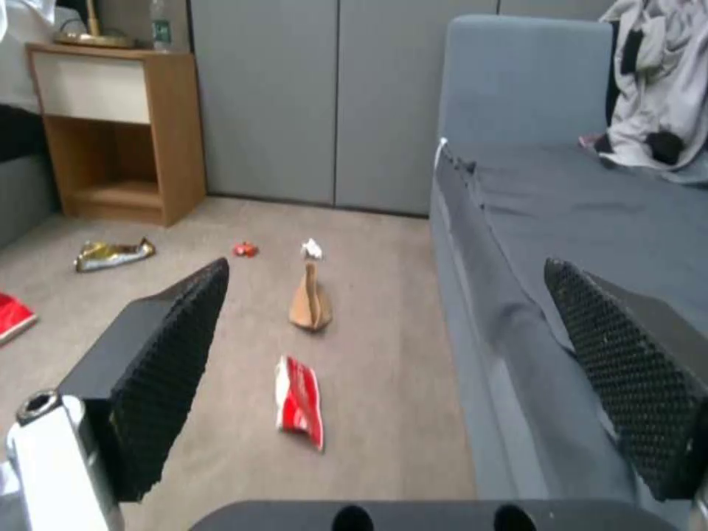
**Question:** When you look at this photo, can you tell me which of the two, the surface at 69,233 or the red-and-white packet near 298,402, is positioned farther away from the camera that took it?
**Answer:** The surface at 69,233.

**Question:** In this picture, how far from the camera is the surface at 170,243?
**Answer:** I'd estimate 1.18 m.

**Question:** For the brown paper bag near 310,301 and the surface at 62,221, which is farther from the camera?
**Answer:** The farther one is the surface at 62,221.

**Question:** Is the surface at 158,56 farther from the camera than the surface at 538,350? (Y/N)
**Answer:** Y

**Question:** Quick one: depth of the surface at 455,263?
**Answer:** Roughly 0.74 m from the viewpoint.

